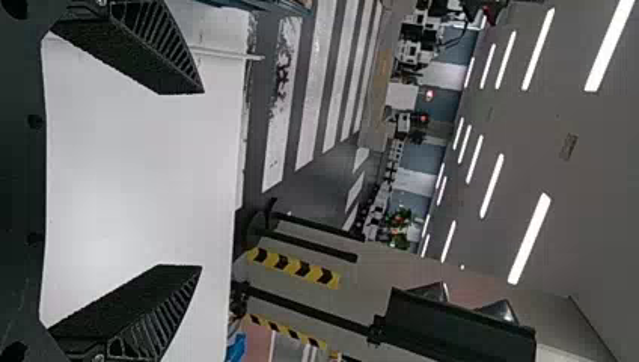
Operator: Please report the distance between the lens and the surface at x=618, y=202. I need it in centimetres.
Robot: Depth: 251.2 centimetres.
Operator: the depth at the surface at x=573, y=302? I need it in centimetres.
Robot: Approximately 272.1 centimetres.
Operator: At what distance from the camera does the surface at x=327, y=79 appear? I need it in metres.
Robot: It's roughly 3.722 metres from the lens.
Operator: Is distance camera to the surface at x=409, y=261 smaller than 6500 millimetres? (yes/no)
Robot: Yes.
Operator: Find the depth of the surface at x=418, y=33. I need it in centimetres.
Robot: About 830.8 centimetres from the camera.
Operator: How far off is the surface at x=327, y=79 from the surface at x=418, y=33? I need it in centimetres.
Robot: roughly 579.2 centimetres
